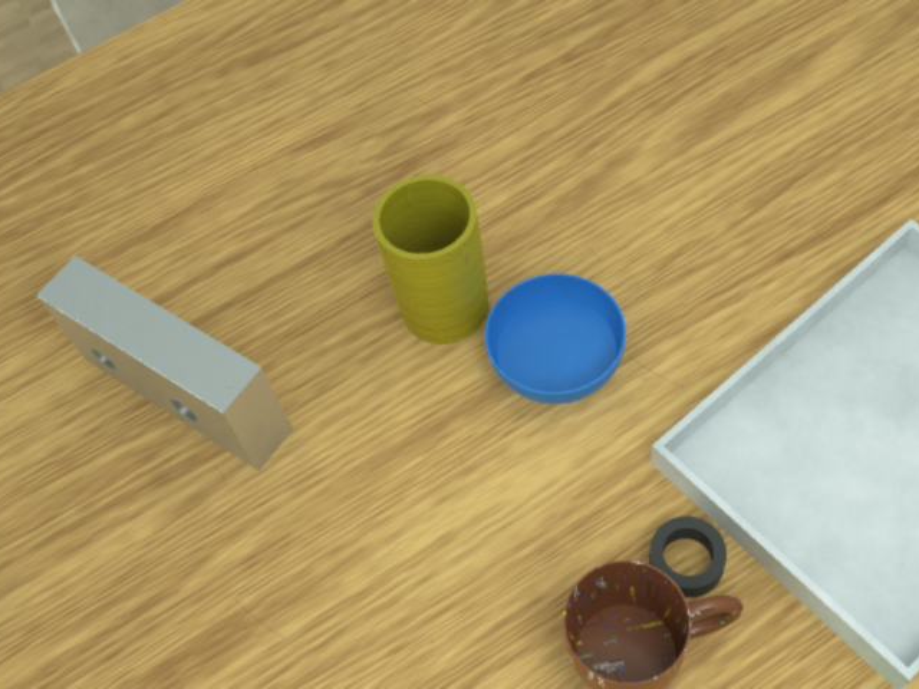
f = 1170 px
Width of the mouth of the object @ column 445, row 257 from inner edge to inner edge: 2.4 inches
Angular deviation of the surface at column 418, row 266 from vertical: 1°
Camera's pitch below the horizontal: 59°
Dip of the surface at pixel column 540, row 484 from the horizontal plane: 0°
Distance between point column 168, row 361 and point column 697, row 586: 14.6 inches
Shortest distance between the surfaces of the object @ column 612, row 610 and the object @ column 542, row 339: 5.5 inches
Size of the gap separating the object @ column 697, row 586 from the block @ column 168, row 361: 10.5 inches
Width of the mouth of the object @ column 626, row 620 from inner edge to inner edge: 2.8 inches
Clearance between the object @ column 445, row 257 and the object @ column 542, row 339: 0.3 inches
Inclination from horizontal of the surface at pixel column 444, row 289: 89°
